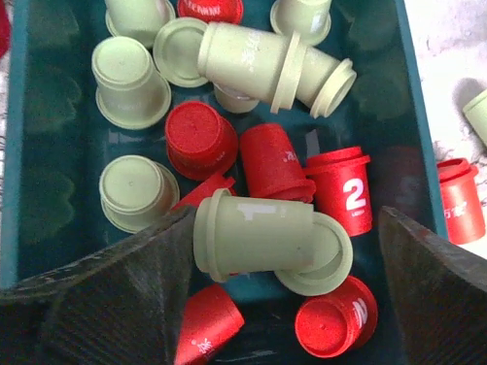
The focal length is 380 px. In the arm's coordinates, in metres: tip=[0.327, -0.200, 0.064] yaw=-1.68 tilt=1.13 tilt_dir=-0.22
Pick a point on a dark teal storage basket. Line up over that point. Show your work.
Dark teal storage basket: pixel (60, 145)
Where the gripper would land: (276, 214)
Gap right in the image ≈ -0.090 m
Gap up in the image ≈ 0.029 m
Image right, in the arm's axes = (cos(yaw), sin(yaw)) = (cos(-1.68), sin(-1.68)) = (-0.109, -0.994)
Image up, in the arm's axes = (-sin(yaw), cos(yaw)) = (0.994, -0.109)
Move = gap right × image right + gap up × image up = -0.090 × (-0.109, -0.994) + 0.029 × (0.994, -0.109) = (0.039, 0.086) m
Goal = tip + move = (0.327, -0.200) + (0.039, 0.086) = (0.366, -0.114) m
Distance to move = √(0.039² + 0.086²) = 0.094 m
Lined up before moving (within 0.02 m)? 0.094 ≥ 0.02, so no
